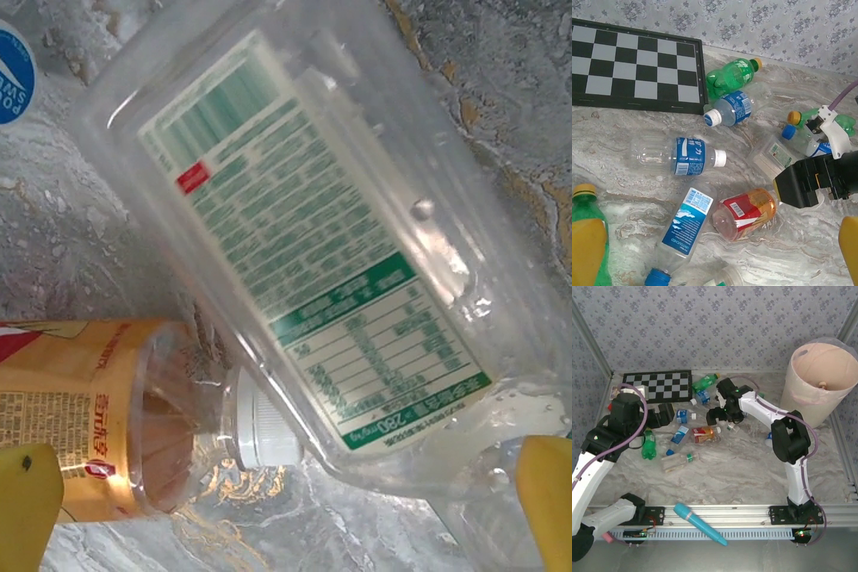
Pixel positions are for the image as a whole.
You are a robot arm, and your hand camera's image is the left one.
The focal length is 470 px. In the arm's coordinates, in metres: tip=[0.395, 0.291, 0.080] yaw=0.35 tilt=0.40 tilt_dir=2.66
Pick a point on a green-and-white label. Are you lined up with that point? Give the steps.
Green-and-white label: pixel (319, 263)
Going straight down, the gripper lands at: (338, 368)
Offset right in the picture ≈ 0.007 m (measured in the arm's xy plane; from this camera angle, the point appears left of the landing spot)
Offset up in the picture ≈ 0.040 m
Picture right, in the arm's axes = (cos(yaw), sin(yaw)) = (cos(0.35), sin(0.35)) = (0.939, 0.343)
Picture up, in the arm's axes = (-sin(yaw), cos(yaw)) = (-0.343, 0.939)
Move = offset right × picture right + offset up × picture up = 0.007 × (0.939, 0.343) + 0.040 × (-0.343, 0.939) = (-0.007, 0.040) m
Goal = tip + move = (0.395, 0.291) + (-0.007, 0.040) = (0.388, 0.331) m
Length of the move = √((-0.007)² + 0.040²) = 0.041 m
Lined up (within 0.02 m)? 0.041 ≥ 0.02, so no
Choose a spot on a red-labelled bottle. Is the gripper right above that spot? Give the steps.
Red-labelled bottle: pixel (45, 404)
Going straight down, the gripper lands at: (338, 368)
Offset right in the picture ≈ -0.066 m
Offset up in the picture ≈ 0.003 m
Picture right, in the arm's axes = (cos(yaw), sin(yaw)) = (cos(0.35), sin(0.35)) = (0.939, 0.343)
Picture up, in the arm's axes = (-sin(yaw), cos(yaw)) = (-0.343, 0.939)
Move = offset right × picture right + offset up × picture up = -0.066 × (0.939, 0.343) + 0.003 × (-0.343, 0.939) = (-0.063, -0.020) m
Goal = tip + move = (0.395, 0.291) + (-0.063, -0.020) = (0.332, 0.271) m
Length of the move = √((-0.063)² + (-0.020)²) = 0.066 m
Lined up (within 0.02 m)? 0.066 ≥ 0.02, so no
